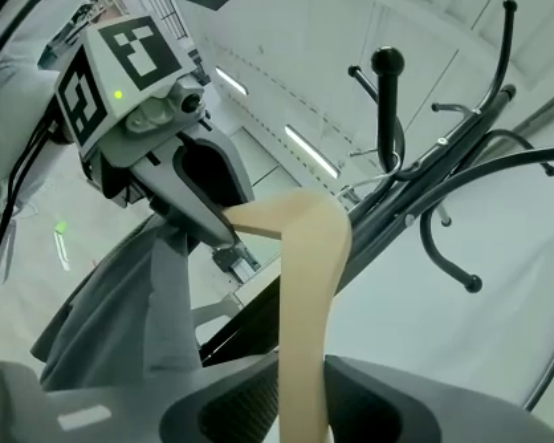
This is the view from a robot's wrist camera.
- camera to the point at <253, 151> distance pls
Use centimetres.
= 539
- Which is closer: the point at <304, 142>, the point at <251, 155>?
= point at <304, 142>
- How do the point at <317, 151> and the point at <285, 218> compare, which is closer to the camera?
= point at <285, 218>
- Range to the point at <471, 318>, in centimetres?
= 25
- What distance is there between the point at <251, 155> and the point at <471, 318>, in centimetres?
= 558
